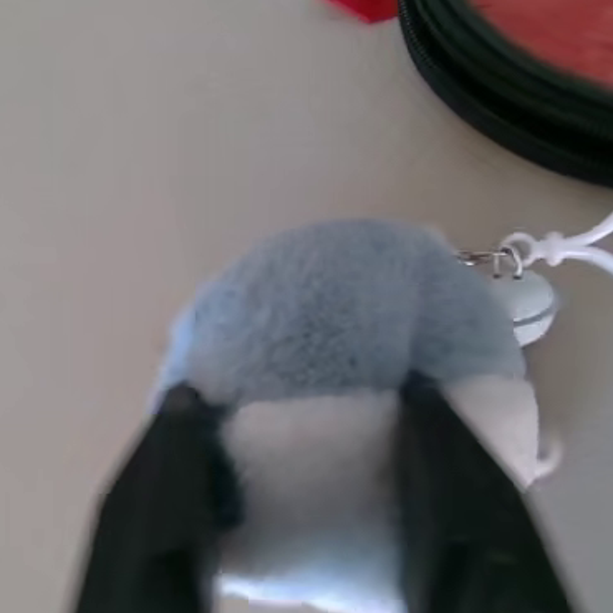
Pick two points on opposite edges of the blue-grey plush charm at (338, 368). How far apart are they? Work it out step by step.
Real size ≈ 6.0 cm
Edge pixels: (295, 231), (395, 550)
Size in the image = √((395 − 295)² + (550 − 231)²) = 334 px
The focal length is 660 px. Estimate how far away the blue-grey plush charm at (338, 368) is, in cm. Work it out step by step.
Distance = focal length × real size / size in the image = 660 × 6.0 / 334 = 11.9 cm
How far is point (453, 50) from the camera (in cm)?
18.0
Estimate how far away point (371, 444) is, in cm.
10.7
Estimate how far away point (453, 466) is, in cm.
9.1
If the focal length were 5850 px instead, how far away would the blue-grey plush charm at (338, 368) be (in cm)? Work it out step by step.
Distance = focal length × real size / size in the image = 5850 × 6.0 / 334 = 105.1 cm
